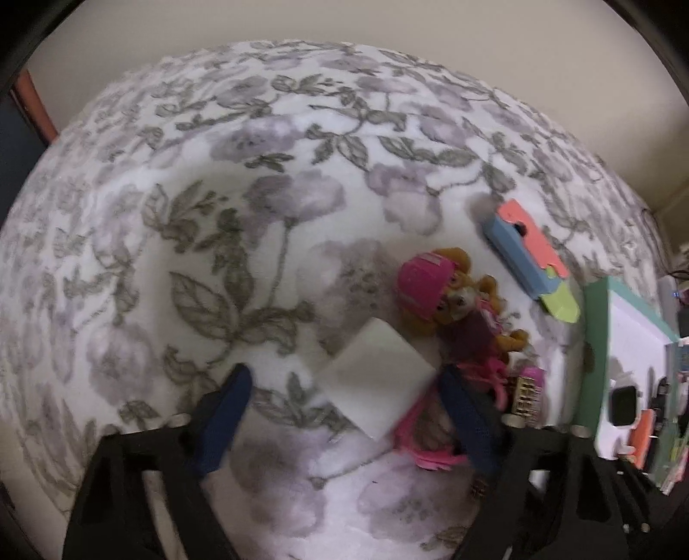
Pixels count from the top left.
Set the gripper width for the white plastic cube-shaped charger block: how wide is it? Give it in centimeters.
4.2
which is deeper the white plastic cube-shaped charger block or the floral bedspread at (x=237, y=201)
floral bedspread
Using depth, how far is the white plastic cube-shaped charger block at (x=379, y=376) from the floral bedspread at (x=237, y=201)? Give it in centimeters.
14.2
